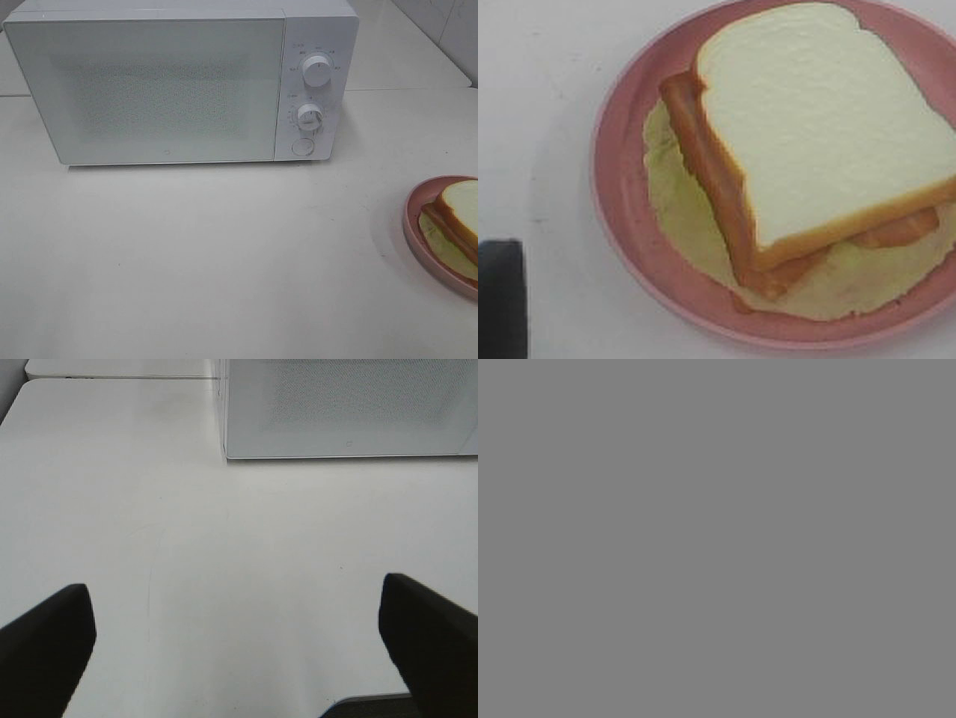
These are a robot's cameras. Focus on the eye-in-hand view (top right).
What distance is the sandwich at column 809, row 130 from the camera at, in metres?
0.377 m.

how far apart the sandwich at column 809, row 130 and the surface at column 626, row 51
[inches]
6.1 in.

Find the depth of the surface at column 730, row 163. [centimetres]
37.3 cm.

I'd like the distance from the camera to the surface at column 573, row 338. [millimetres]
388 mm.

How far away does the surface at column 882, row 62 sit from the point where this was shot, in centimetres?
39.9 cm.

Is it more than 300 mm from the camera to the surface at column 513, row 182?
Yes.

